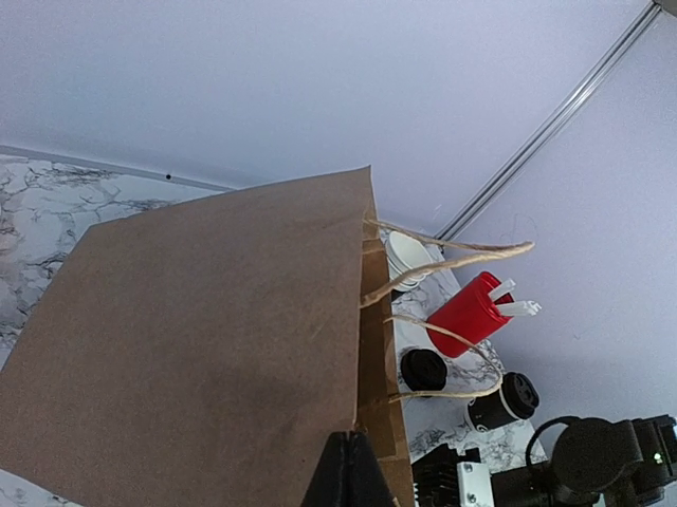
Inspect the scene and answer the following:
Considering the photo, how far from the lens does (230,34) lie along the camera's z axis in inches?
17.33

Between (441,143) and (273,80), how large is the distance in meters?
0.400

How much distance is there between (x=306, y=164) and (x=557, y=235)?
0.613m

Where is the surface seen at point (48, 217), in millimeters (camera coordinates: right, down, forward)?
(-417, -61, 380)

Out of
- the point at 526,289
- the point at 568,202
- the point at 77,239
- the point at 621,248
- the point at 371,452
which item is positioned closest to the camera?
the point at 371,452

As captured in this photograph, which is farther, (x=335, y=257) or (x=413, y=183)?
(x=413, y=183)

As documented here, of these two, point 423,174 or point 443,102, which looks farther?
point 423,174

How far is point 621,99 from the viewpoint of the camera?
63.0cm

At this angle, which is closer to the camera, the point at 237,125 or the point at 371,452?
the point at 371,452

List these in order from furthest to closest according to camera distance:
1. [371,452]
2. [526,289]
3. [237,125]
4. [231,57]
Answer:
1. [526,289]
2. [237,125]
3. [231,57]
4. [371,452]

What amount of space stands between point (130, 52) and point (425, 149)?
0.609 m

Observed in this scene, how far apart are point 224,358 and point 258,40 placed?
509 millimetres

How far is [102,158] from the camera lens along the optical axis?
0.510 metres

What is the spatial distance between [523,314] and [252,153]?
1.828 ft

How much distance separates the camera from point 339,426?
99 millimetres

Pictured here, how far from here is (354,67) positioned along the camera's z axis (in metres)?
0.550

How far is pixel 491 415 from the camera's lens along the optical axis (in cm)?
53.4

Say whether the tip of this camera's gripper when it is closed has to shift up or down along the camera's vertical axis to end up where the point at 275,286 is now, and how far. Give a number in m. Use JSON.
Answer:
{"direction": "up", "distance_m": 0.042}

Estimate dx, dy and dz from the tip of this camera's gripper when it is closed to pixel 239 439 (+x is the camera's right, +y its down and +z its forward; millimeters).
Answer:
(-35, 5, 9)

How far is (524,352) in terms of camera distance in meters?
0.794

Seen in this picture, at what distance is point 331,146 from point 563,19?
1.927 feet

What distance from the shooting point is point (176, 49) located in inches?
16.76

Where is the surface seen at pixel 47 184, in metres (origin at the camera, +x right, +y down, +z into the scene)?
(-0.454, -0.116, 0.405)

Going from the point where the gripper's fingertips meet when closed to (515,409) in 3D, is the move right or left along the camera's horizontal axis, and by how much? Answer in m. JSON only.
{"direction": "right", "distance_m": 0.277}

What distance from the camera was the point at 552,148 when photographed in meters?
0.789

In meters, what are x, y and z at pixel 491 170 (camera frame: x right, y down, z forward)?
(0.387, -0.238, 0.872)

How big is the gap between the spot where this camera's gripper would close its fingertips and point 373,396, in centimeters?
13.6
